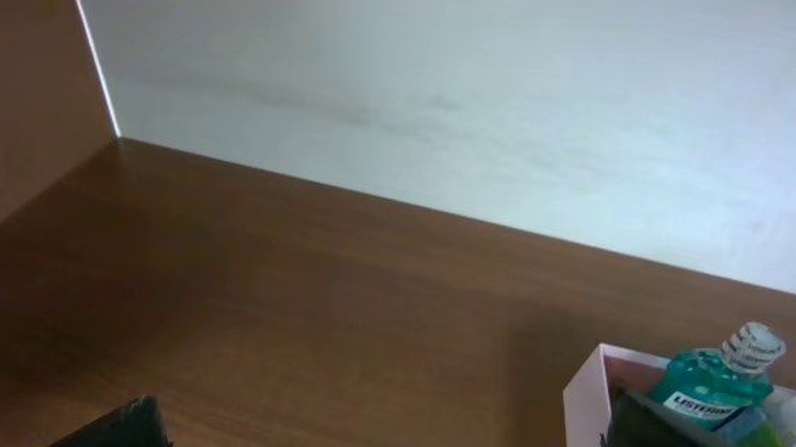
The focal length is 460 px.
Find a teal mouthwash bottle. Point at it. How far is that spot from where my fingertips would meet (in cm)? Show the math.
Where the fingertips would meet: at (386, 418), depth ~ 9.5 cm
Teal mouthwash bottle: at (716, 382), depth ~ 38.0 cm
Ahead = object depth - fingertip depth = 38.0 - 9.5 = 28.5 cm
Right of the fingertips ~ 27.3 cm
Down from the fingertips ~ 7.2 cm
Straight-line distance = sqrt(ahead**2 + right**2 + down**2) = sqrt(28.5**2 + 27.3**2 + 7.2**2) = 40.1 cm
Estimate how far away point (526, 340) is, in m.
0.555
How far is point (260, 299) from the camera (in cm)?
54.9
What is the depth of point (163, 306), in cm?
52.4
